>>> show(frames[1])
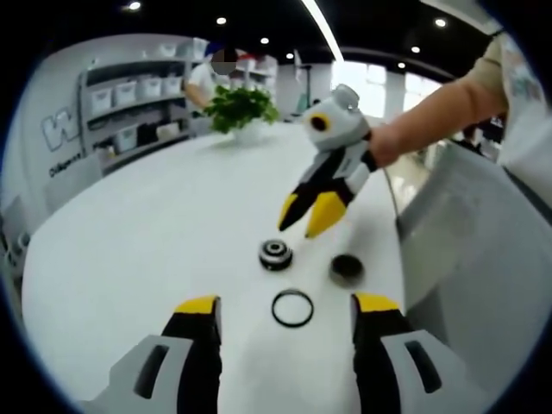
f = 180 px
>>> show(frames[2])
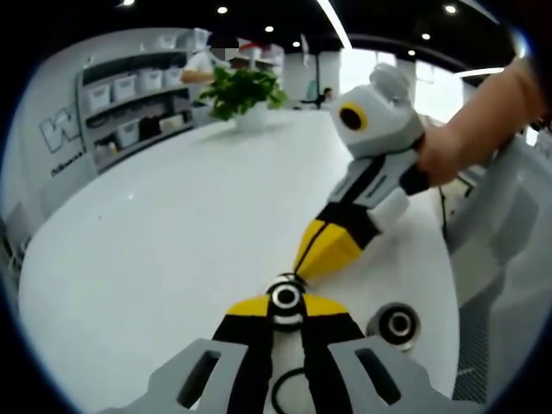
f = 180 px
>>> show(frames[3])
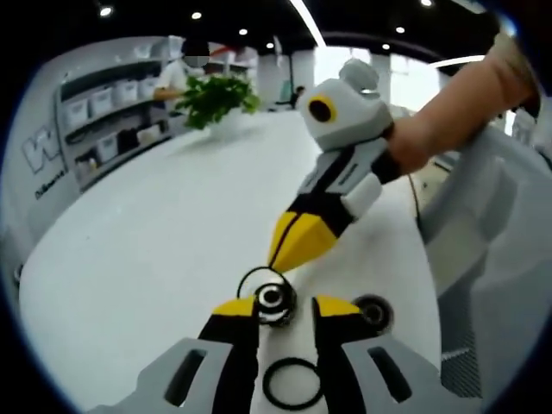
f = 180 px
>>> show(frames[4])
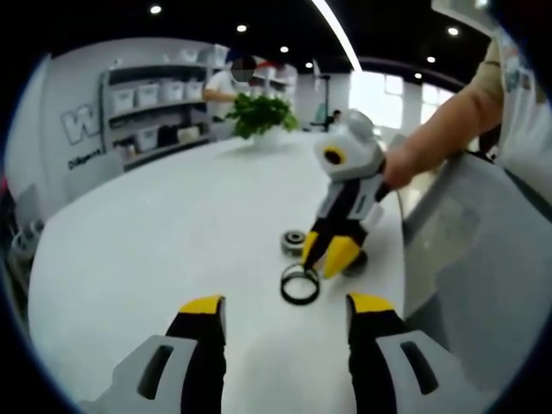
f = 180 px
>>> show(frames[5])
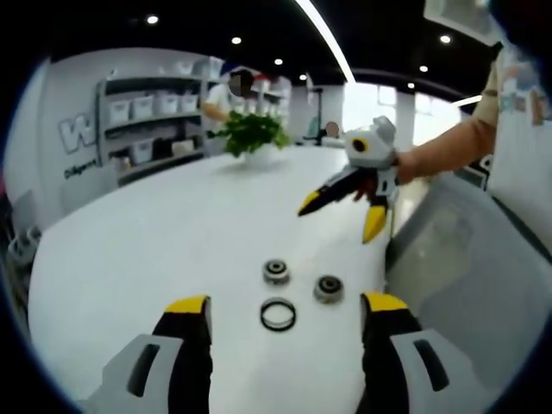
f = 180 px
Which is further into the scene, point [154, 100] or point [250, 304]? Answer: point [154, 100]
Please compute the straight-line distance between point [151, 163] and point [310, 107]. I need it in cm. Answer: 412.6 centimetres
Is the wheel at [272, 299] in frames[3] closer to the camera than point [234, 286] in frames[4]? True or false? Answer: true
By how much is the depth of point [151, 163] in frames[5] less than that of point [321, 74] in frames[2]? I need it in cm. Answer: 198.5 centimetres
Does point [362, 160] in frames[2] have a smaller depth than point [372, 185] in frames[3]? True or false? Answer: false
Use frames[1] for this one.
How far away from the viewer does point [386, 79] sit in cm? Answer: 326.5 centimetres
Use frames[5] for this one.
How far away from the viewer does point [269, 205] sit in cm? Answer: 49.5 centimetres
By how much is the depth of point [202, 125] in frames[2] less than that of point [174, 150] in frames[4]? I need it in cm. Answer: 104.3 centimetres
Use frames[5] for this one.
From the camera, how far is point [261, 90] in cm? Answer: 295.0 centimetres
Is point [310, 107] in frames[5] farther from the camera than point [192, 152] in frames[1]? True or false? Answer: true
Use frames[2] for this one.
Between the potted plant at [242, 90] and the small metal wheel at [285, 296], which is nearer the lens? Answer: the small metal wheel
